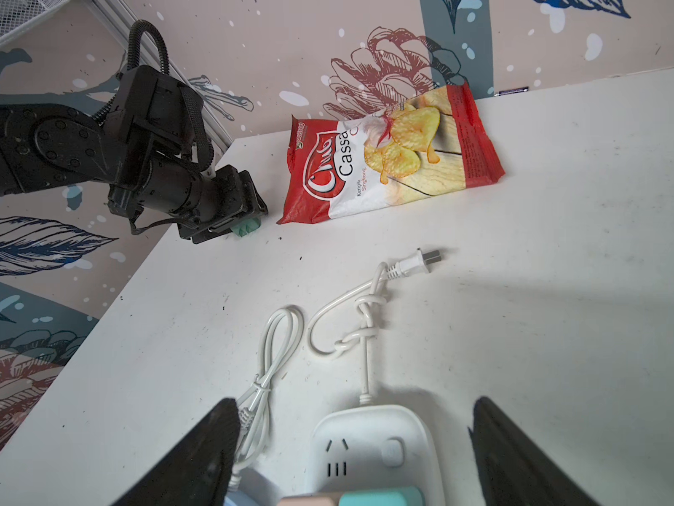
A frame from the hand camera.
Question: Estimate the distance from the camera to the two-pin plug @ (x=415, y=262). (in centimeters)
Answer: Depth: 27.9 cm.

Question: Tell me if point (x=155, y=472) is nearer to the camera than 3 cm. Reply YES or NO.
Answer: NO

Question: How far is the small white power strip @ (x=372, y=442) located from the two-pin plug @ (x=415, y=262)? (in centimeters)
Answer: Around 15.0 cm.

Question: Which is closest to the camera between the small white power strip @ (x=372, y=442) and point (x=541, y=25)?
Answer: Should be the small white power strip @ (x=372, y=442).

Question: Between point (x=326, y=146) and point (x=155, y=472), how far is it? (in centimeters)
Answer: About 39.7 cm apart.

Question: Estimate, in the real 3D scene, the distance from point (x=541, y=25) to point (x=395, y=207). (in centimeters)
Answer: Approximately 28.1 cm.

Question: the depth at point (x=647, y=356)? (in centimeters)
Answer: Close to 18.5 cm.

